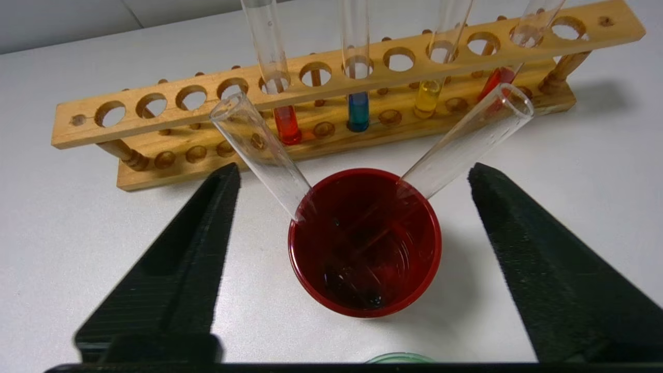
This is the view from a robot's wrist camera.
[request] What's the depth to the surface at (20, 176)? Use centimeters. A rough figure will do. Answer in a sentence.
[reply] From the lens, the surface at (20, 176) is about 33 centimeters away.
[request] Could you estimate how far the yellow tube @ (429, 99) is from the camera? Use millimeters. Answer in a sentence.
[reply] From the lens, the yellow tube @ (429, 99) is about 281 millimeters away.
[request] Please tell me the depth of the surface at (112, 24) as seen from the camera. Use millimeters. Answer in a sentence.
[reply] The surface at (112, 24) is at a depth of 413 millimeters.
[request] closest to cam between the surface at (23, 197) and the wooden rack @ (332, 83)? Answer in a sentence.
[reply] When the surface at (23, 197) and the wooden rack @ (332, 83) are compared by distance to the camera, the closer is the wooden rack @ (332, 83).
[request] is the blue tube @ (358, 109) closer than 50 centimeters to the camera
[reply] yep
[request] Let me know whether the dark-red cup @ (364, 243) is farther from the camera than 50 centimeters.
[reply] nope
